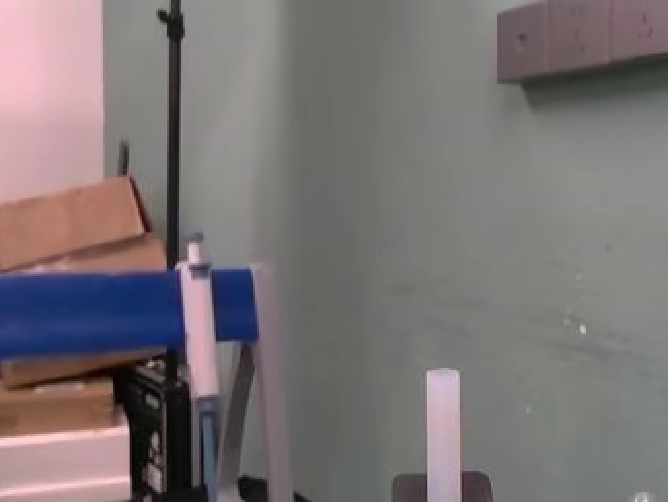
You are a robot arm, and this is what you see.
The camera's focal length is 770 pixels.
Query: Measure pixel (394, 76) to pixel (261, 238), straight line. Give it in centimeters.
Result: roughly 53.3 cm
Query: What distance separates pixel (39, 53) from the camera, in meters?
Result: roughly 2.476 m
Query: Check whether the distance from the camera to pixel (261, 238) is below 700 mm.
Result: no
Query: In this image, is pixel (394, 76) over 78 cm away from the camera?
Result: yes
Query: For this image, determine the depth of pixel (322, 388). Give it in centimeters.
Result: roughly 137.8 cm
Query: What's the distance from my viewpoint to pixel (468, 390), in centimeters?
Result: roughly 102.8 cm
